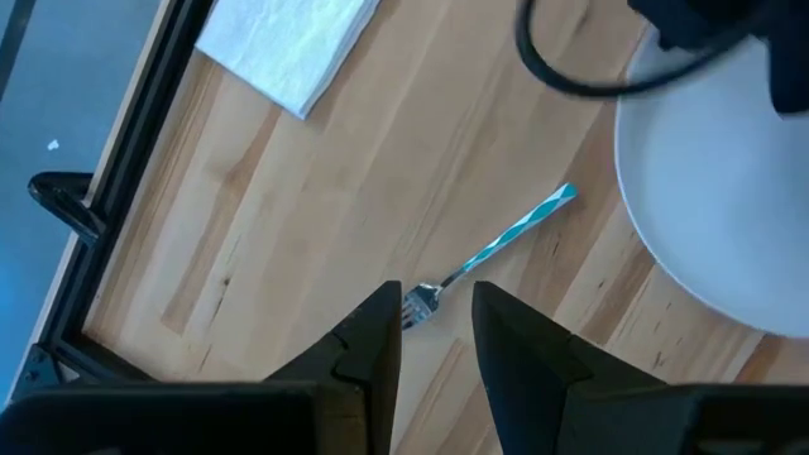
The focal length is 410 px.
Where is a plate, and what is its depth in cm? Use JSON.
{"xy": [712, 156], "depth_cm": 28.9}
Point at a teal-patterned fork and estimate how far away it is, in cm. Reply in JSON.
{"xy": [420, 305], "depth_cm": 32.0}
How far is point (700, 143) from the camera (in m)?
0.290
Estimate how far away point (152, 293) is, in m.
0.368
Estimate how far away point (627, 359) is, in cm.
30.8
